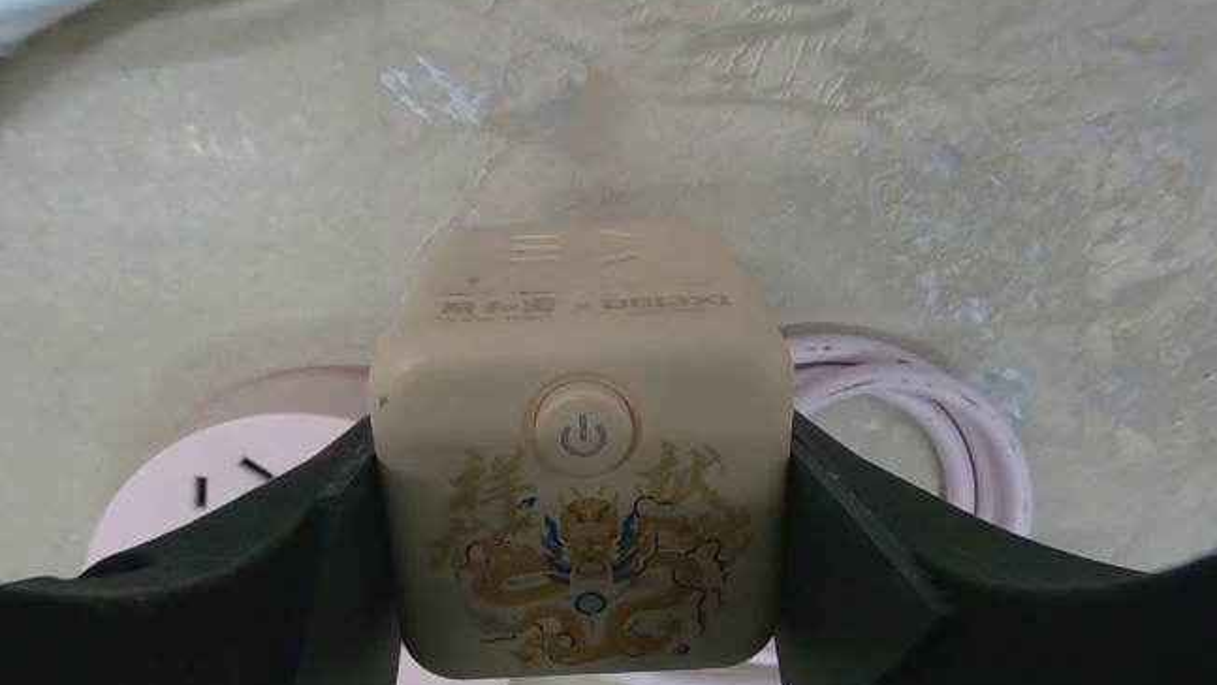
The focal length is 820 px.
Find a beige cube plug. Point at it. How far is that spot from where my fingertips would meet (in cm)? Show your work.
Where the fingertips would meet: at (590, 433), depth ≈ 14.8 cm
Beige cube plug: at (582, 388), depth ≈ 10.3 cm
Ahead = object depth - fingertip depth = 10.3 - 14.8 = -4.5 cm
Right of the fingertips ≈ 0.0 cm
Down from the fingertips ≈ -1.3 cm
Total distance = √(ahead² + right² + down²) = √((-4.5)² + 0.0² + (-1.3)²) = 4.7 cm
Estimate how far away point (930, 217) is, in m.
0.205
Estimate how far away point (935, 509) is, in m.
0.095
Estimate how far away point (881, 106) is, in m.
0.199
